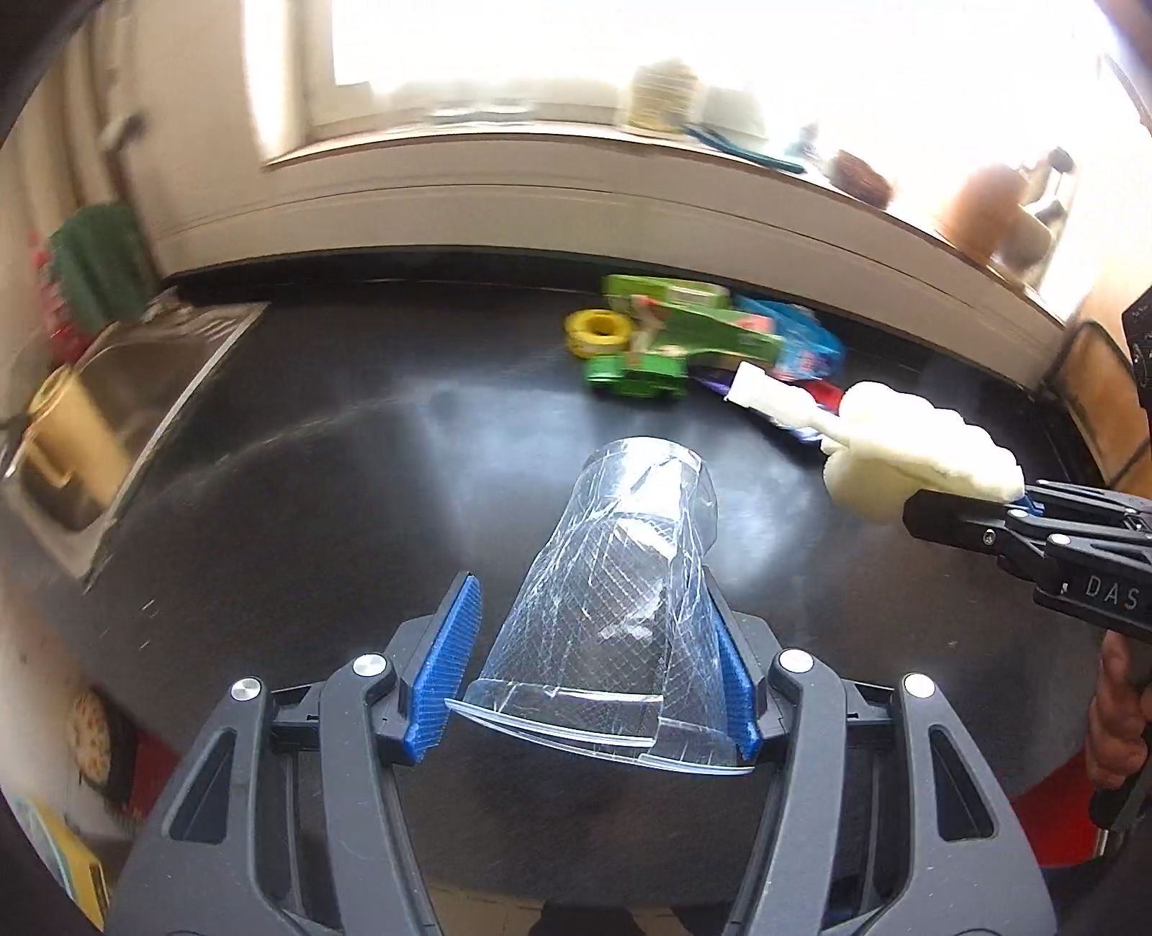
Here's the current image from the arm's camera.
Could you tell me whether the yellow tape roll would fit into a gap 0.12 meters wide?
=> Yes
